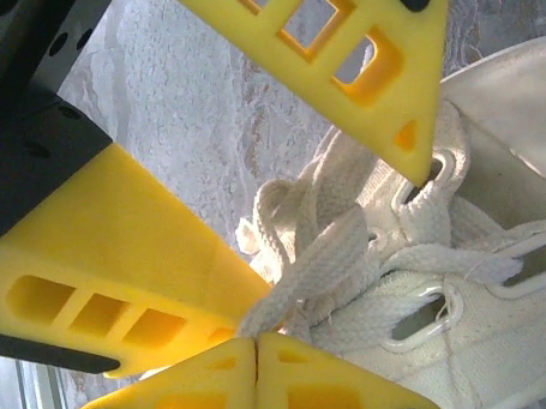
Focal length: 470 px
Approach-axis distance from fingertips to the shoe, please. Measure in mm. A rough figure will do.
around 26mm
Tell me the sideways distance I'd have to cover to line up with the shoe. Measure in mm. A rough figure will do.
56mm right
